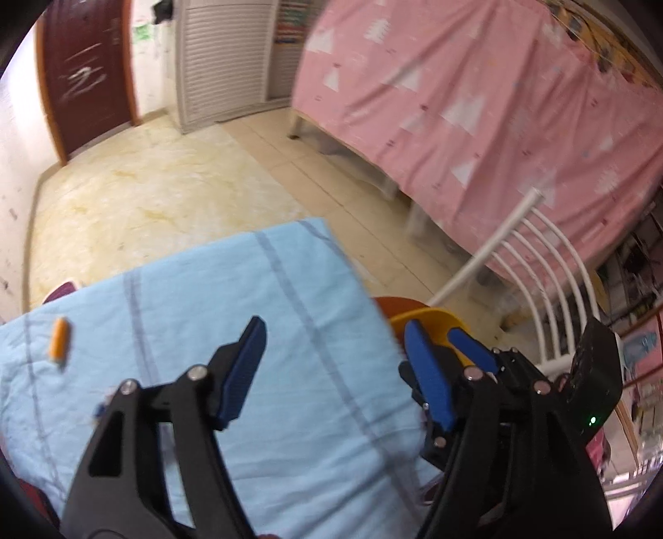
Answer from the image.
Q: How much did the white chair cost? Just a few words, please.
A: Can't tell from the photo.
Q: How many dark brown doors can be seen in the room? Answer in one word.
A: One
Q: Along the viewing direction, how far away is pixel [254, 348]? Report lengths in inches. Roughly is fine. Leave out the unit.
A: 4
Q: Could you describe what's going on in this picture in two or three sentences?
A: Two black gripper arms with blue pads reach over a surface covered by a light blue cloth, where a small orange object lies. Behind it is a tiled room with a dark brown door, a white slatted chair back and a large pink cloth with white tree shapes hanging on the right.
Q: Camera distance of the blue tablecloth near [232, 290]? Report lengths in inches. Roughly is fine. Leave out the unit.
A: 10
